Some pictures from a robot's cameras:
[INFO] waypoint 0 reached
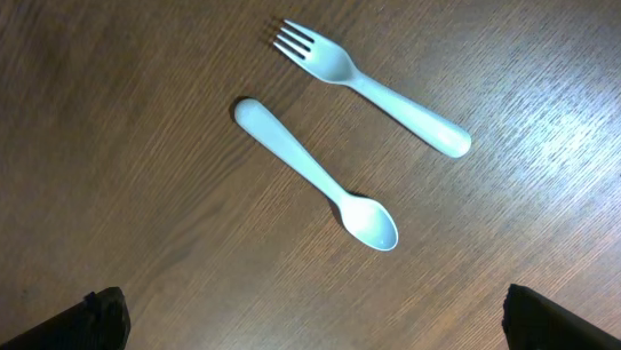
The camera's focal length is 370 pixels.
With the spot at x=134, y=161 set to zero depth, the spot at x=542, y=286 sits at 0.052 m.
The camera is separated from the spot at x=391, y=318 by 0.337 m.
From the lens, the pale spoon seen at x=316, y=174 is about 0.279 m away.
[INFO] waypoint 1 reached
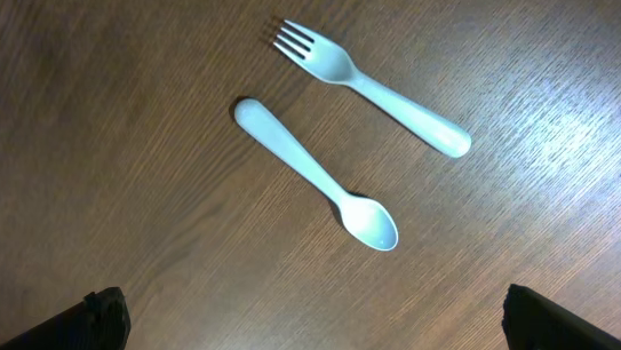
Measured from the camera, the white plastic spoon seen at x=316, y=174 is 0.282 m away.
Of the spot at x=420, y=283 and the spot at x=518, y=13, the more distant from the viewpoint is the spot at x=420, y=283.
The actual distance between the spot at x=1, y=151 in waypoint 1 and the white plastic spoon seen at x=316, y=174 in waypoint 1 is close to 0.237 m.
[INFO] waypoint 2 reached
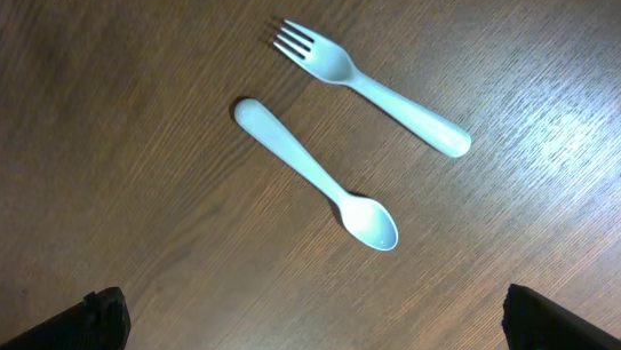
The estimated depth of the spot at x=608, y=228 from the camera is 0.310 m.
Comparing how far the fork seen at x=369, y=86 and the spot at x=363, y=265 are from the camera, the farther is the spot at x=363, y=265.
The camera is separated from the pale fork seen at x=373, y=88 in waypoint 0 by 0.257 m.
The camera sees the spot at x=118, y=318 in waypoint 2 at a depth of 0.091 m.
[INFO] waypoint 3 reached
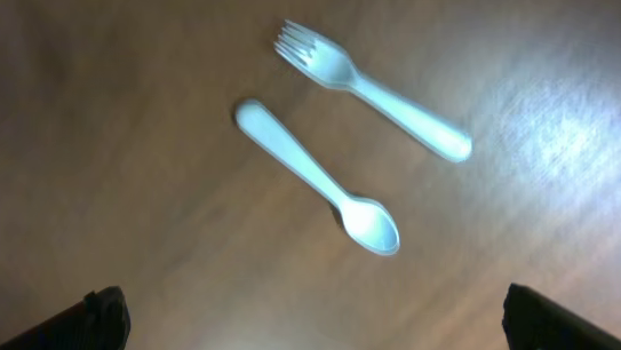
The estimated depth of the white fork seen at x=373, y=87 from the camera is 0.257 m.
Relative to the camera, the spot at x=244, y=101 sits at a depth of 0.265 m.
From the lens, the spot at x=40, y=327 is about 0.071 m away.
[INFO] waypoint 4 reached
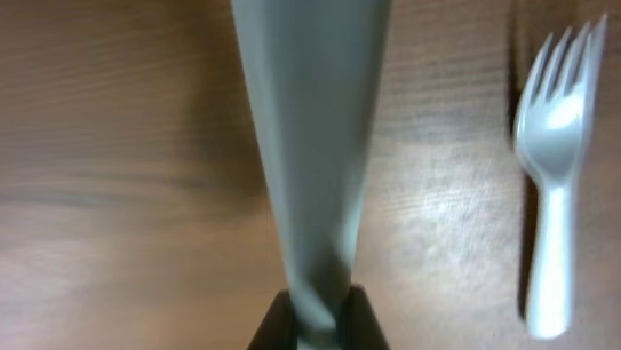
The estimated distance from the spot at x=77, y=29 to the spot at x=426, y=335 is 0.216 m.
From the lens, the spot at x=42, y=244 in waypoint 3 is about 0.301 m away.
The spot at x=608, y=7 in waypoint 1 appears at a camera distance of 0.250 m.
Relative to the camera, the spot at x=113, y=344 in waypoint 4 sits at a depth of 0.212 m.
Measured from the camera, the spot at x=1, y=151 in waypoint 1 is 0.273 m away.
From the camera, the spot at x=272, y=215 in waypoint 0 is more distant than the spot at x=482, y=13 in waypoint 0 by 0.048 m.
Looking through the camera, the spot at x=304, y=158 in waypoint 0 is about 0.275 m away.
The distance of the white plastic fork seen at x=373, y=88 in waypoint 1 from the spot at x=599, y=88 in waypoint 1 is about 0.168 m.
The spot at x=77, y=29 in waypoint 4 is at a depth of 0.126 m.
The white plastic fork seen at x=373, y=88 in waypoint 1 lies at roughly 0.257 m from the camera.
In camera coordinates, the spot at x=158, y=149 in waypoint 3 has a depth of 0.276 m.
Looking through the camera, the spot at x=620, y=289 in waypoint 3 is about 0.331 m away.
